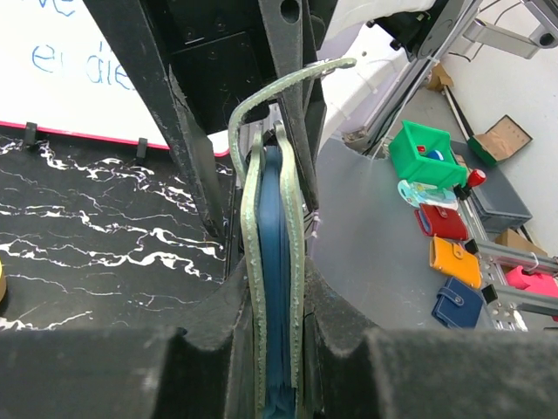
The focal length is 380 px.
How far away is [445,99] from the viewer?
338.4 cm

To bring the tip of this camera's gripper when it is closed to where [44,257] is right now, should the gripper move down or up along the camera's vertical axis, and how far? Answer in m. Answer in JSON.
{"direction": "down", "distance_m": 0.041}

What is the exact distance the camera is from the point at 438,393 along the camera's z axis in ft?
0.097

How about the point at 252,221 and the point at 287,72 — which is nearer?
the point at 252,221

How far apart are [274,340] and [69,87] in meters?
0.597

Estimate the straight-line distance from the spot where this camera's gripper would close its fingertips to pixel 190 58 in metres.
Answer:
0.098

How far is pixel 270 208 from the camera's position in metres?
0.089

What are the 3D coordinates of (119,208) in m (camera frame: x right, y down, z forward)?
(-0.232, -0.002, 0.549)

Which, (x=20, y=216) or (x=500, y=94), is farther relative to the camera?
(x=500, y=94)

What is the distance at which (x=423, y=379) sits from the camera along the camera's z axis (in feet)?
0.100

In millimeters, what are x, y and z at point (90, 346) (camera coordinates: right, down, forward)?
(-16, 12, 33)

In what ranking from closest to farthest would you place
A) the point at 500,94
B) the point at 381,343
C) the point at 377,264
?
1. the point at 381,343
2. the point at 377,264
3. the point at 500,94

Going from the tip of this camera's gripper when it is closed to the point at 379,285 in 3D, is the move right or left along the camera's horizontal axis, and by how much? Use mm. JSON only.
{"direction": "right", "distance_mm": 173}

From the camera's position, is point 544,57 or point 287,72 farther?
point 544,57

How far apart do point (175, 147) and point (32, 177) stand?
479mm

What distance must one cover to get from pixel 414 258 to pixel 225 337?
711 millimetres

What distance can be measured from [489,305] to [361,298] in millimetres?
288

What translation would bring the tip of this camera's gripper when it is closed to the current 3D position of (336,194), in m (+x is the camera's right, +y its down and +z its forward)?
(0.114, -0.049, 0.600)

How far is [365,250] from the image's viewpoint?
68.4 centimetres

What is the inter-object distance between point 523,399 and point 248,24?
175 millimetres

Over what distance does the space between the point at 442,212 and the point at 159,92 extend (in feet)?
2.574

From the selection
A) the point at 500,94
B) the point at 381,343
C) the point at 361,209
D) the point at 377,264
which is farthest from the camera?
the point at 500,94

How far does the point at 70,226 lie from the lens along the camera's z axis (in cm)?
50.5

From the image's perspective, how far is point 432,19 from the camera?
434mm

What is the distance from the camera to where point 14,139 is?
556 millimetres

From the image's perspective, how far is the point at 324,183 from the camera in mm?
755

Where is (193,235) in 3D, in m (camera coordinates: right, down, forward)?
(-0.128, 0.039, 0.567)
